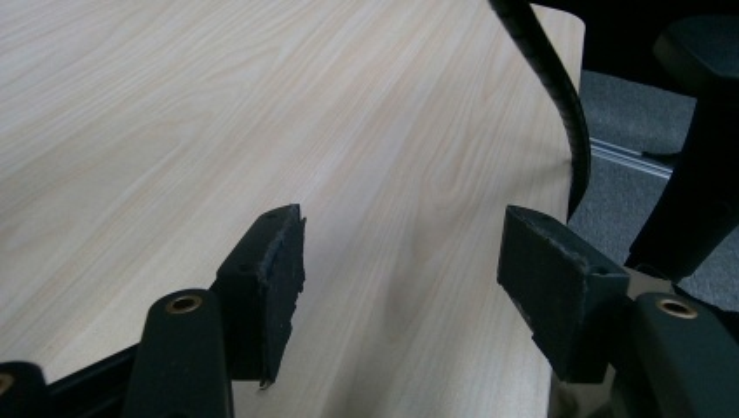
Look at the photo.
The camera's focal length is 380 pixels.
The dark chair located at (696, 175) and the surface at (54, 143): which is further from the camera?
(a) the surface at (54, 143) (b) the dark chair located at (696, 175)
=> b
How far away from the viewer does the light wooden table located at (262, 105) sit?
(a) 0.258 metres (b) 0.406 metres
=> a
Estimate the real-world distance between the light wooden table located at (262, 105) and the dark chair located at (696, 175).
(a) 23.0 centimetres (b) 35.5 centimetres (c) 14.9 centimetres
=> b
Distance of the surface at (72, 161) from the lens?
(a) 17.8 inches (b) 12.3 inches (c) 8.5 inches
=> c
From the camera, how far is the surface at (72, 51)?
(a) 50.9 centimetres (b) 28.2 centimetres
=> b
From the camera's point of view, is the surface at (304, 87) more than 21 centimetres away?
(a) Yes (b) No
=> a
